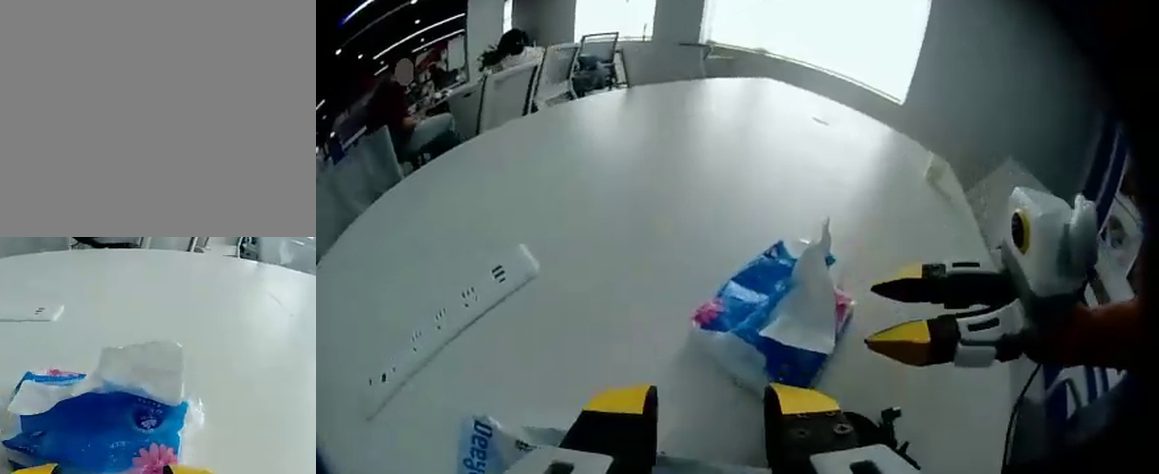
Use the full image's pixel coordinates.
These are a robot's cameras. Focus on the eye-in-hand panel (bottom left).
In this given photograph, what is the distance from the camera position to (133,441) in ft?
0.553

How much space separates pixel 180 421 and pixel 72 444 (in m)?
0.081

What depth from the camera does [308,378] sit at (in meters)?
0.297

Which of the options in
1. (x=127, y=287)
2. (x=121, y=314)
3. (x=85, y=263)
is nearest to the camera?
(x=121, y=314)

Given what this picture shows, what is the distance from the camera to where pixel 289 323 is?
435mm

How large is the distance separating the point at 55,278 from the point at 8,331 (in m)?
0.283

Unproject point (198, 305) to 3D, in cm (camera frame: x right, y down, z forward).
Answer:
(7.9, -9.4, 44.9)

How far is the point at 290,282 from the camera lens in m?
0.728

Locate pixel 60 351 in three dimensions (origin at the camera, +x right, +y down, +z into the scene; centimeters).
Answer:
(-12.5, -0.5, 29.3)

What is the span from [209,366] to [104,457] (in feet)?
0.592

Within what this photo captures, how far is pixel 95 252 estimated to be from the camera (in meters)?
0.828

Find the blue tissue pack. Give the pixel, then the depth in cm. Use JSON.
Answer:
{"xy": [107, 424], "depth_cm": 17.3}

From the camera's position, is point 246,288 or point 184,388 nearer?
point 184,388

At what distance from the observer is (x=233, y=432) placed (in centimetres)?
21.6

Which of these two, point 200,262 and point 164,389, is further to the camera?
point 200,262

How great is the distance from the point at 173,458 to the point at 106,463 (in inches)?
1.95

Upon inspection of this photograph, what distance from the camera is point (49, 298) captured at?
435 millimetres

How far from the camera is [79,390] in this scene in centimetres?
15.0
